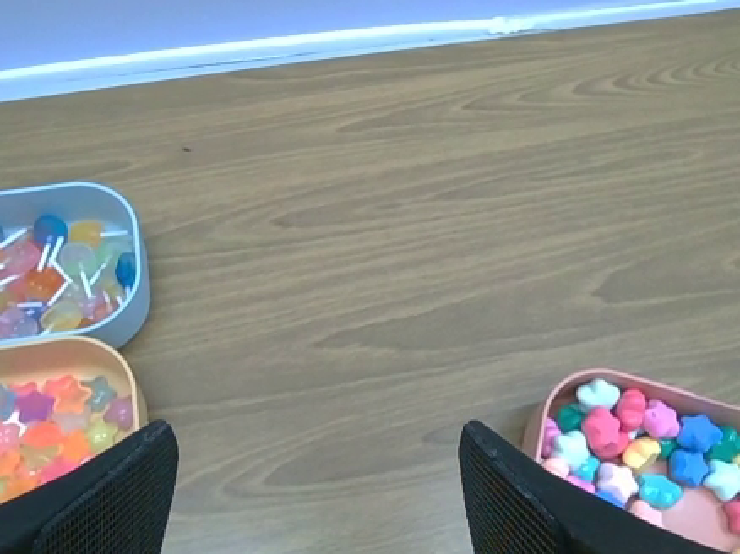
how far the pink tray at (696, 517) from gripper fingers
Reply in plain English.
The distance from the fingertips to the pink tray at (696, 517) is 32.3 cm.
